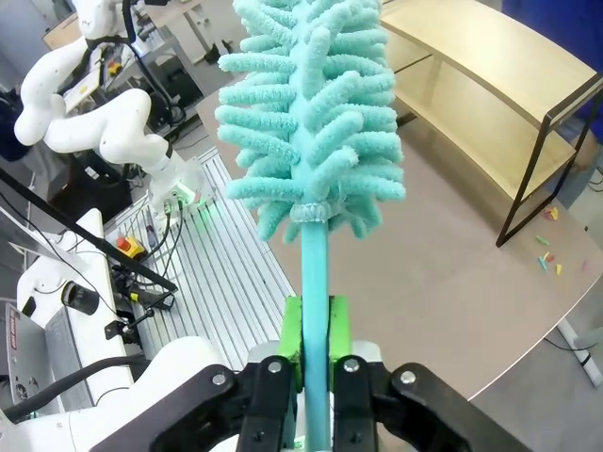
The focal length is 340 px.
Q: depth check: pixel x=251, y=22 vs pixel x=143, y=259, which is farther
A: It's pixel x=143, y=259.
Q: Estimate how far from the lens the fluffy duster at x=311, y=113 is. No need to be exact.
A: Looks like 11 cm.
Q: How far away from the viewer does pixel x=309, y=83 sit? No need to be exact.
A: Approximately 11 cm.
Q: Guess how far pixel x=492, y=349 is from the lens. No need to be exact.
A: 53 cm or so.
